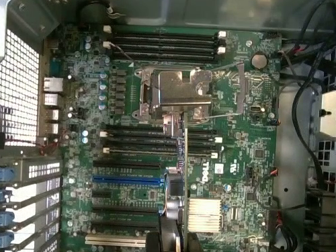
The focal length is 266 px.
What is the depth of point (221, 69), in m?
0.346
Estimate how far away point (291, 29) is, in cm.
33.8
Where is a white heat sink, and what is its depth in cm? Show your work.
Position in the image: (206, 216)
Edges: (204, 232), (205, 199)
Size in the image = √((205 - 204)² + (232 - 199)²) = 33 px
Real size ≈ 4.4 cm
Depth = focal length × real size / size in the image = 266 × 4.4 / 33 = 35.5 cm
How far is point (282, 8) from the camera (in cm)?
29.3
